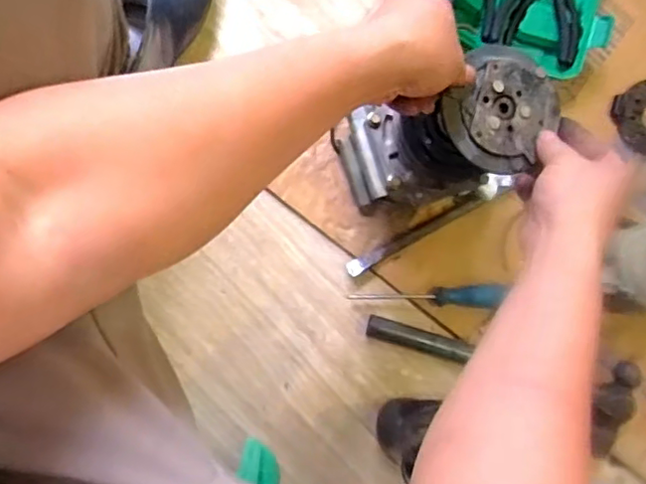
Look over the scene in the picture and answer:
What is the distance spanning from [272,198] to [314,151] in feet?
0.235

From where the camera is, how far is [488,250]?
2.468ft

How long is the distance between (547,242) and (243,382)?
0.417 metres

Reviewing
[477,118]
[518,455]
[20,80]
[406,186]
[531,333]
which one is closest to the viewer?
[20,80]

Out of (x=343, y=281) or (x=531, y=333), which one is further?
(x=343, y=281)

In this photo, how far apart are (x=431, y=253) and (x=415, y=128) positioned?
0.228 m

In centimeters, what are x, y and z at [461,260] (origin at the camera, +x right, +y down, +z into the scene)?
(16.8, 2.3, 74.2)

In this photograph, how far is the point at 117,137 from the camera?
0.872 feet

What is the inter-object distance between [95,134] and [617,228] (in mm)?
636

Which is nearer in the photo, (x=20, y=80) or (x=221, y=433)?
(x=20, y=80)

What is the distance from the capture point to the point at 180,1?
649 millimetres

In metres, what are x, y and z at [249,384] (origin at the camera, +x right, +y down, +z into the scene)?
(-0.084, 0.164, 0.715)

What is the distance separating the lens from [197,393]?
2.297 ft

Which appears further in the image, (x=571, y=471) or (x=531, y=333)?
(x=531, y=333)

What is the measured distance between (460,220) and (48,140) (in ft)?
1.819

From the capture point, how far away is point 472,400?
0.363 meters

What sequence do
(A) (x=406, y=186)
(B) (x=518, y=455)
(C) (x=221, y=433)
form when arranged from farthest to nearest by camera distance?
(C) (x=221, y=433) → (A) (x=406, y=186) → (B) (x=518, y=455)

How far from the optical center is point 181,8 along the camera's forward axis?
647 millimetres

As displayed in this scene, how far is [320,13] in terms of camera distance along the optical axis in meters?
0.723

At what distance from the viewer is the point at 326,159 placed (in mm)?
712

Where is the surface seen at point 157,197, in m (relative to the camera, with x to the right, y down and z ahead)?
(-0.075, -0.020, 0.284)

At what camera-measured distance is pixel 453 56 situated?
407 millimetres

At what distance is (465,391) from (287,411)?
385mm
